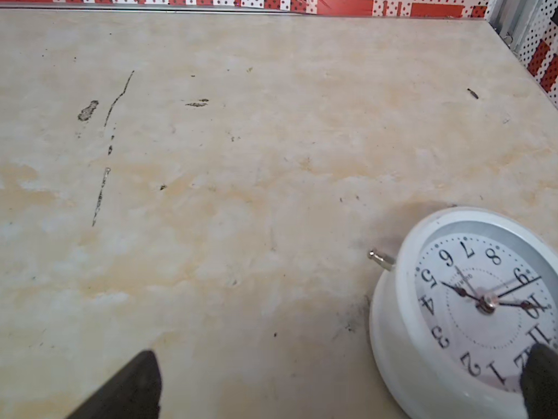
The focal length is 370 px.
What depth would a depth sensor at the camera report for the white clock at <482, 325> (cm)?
14.1

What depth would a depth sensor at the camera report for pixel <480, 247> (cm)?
15.7

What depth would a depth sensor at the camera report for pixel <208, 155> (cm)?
25.7

